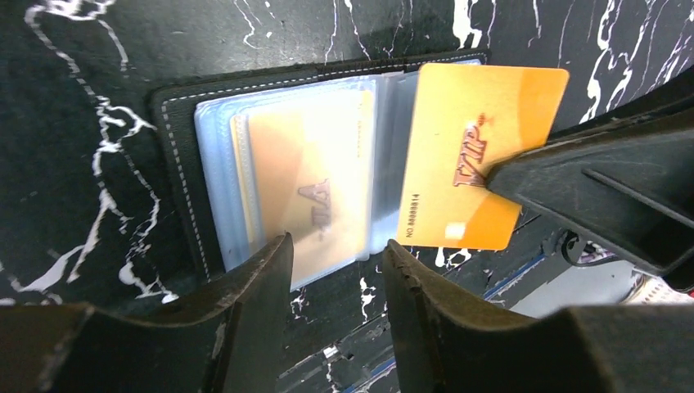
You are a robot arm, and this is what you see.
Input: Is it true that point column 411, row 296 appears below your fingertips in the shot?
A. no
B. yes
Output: B
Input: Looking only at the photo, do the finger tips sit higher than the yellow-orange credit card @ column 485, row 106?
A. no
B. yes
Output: A
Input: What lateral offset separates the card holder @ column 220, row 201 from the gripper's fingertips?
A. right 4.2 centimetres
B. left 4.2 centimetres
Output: B
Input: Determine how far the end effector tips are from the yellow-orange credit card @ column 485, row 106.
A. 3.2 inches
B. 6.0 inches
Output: A
